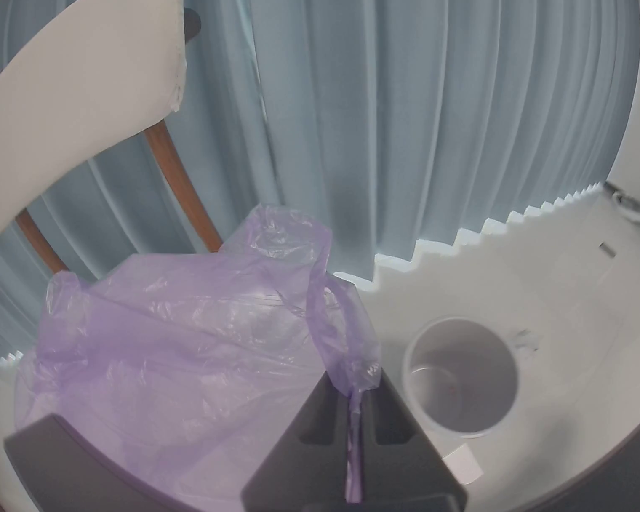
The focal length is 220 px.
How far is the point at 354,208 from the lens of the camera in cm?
55.5

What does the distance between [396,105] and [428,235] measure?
51.0 centimetres

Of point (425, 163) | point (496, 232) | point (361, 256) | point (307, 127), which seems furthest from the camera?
point (496, 232)

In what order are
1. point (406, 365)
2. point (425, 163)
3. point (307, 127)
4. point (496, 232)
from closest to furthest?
point (406, 365)
point (307, 127)
point (425, 163)
point (496, 232)

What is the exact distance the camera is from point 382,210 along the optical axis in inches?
25.60

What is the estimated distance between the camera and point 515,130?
18.13 inches

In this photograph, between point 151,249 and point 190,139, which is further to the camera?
point 151,249

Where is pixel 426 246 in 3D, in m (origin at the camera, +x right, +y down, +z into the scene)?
(0.430, -0.039, 0.819)

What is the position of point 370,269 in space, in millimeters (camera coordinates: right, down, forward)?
(163, 45, 693)

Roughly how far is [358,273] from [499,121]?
0.70 meters

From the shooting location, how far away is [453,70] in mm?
380

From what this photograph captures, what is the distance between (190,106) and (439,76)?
503 mm

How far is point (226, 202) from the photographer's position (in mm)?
464

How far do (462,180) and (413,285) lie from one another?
391mm

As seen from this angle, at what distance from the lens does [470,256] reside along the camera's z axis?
74.4cm

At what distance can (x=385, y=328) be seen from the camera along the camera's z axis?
0.62 m

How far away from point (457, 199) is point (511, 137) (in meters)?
0.29

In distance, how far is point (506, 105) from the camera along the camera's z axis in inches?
16.80

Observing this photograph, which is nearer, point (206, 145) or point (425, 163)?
point (206, 145)

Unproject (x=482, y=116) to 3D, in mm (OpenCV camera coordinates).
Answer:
(435, -384, 424)

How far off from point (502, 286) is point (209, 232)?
2.935ft

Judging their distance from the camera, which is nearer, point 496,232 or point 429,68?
point 429,68

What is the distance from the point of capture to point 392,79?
38.0cm
